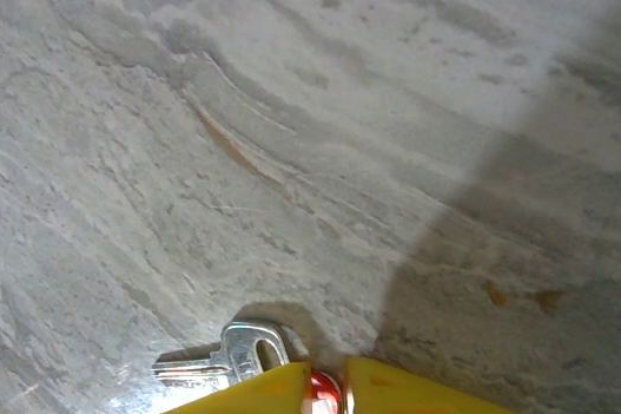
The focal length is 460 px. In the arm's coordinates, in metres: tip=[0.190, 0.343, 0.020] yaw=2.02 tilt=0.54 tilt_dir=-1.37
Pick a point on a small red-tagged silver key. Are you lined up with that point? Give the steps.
Small red-tagged silver key: pixel (239, 352)
Spot straight below the gripper: (338, 370)
Error right in the picture: about -0.026 m
Error up in the picture: about -0.003 m
Picture right, in the arm's axes = (cos(yaw), sin(yaw)) = (cos(2.02), sin(2.02)) = (-0.434, 0.901)
Picture up, in the arm's axes = (-sin(yaw), cos(yaw)) = (-0.901, -0.434)
Move = error right * picture right + error up * picture up = -0.026 * (-0.434, 0.901) + (-0.003) * (-0.901, -0.434) = (0.014, -0.022) m
Target = tip + move = (0.190, 0.343) + (0.014, -0.022) = (0.204, 0.321) m
Distance to move = sqrt(0.014^2 + (-0.022)^2) = 0.026 m
Lined up (within 0.02 m)? 0.026 >= 0.02, so no
